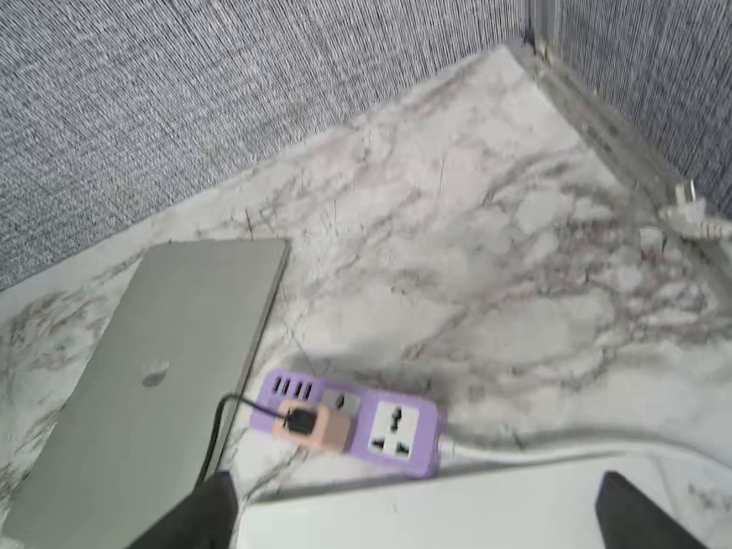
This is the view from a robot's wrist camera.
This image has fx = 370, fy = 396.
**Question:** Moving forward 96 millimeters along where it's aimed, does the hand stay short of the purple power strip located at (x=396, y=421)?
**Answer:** Yes

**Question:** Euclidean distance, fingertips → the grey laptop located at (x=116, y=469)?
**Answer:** The grey laptop located at (x=116, y=469) is 39.2 centimeters away.

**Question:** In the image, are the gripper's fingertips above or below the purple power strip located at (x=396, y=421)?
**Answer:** The gripper's fingertips appear below the purple power strip located at (x=396, y=421) in the image.

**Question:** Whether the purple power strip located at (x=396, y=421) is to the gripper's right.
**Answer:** No

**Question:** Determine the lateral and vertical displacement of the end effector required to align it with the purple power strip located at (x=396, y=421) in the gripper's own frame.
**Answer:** To line the gripper up with the purple power strip located at (x=396, y=421) in its own frame, it should move 1.9 centimeters to the left and 12.0 centimeters down.

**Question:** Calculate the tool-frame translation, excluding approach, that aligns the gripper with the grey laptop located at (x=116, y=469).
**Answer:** To center the grey laptop located at (x=116, y=469) on the tool axis, the gripper moves 28.3 centimeters to the left and 20.8 centimeters down.

